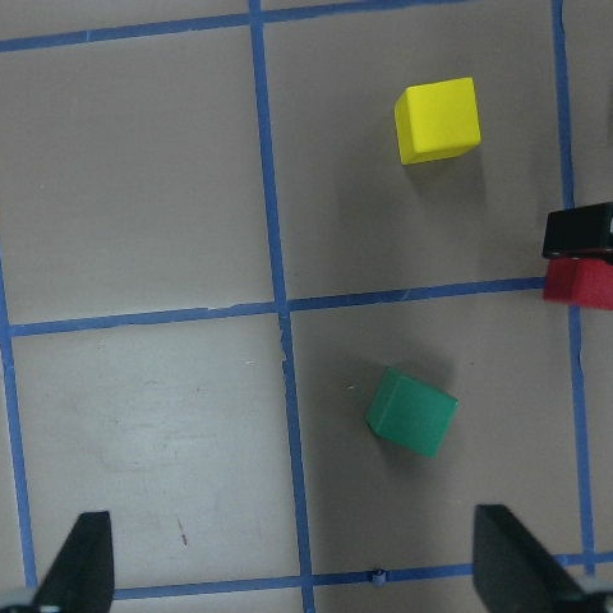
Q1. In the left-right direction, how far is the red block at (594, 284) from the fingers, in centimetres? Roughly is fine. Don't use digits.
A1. right by twenty-five centimetres

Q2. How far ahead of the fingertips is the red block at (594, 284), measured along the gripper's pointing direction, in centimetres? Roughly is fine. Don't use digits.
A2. twenty-nine centimetres

